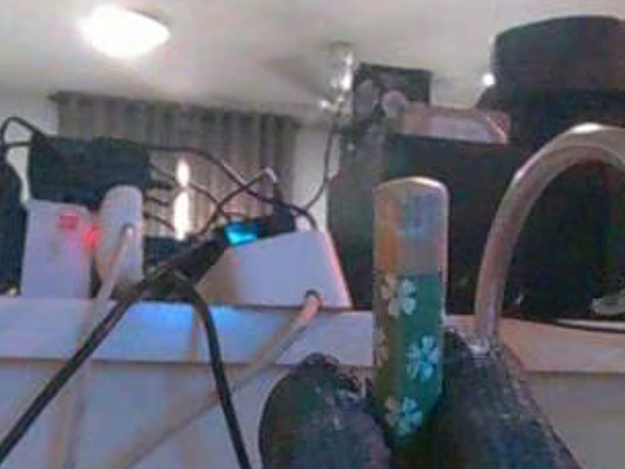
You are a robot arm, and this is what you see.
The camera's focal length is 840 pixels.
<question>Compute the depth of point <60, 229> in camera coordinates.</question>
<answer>Around 537 mm.</answer>
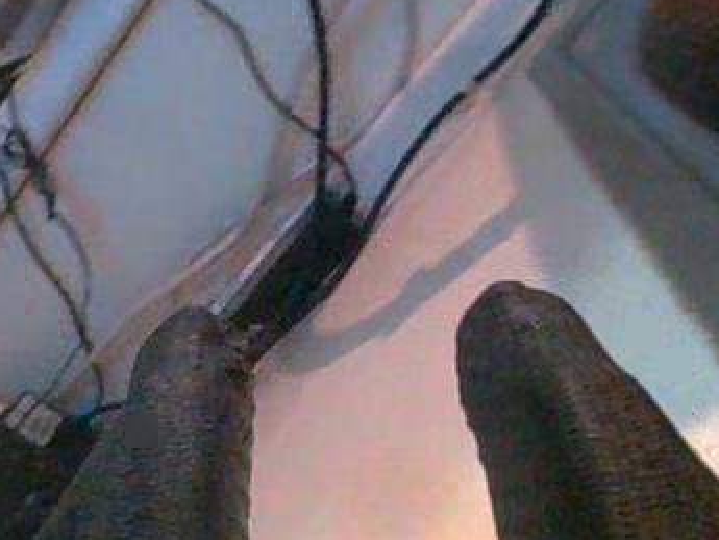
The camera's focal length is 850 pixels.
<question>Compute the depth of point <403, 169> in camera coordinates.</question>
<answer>Around 510 mm.</answer>
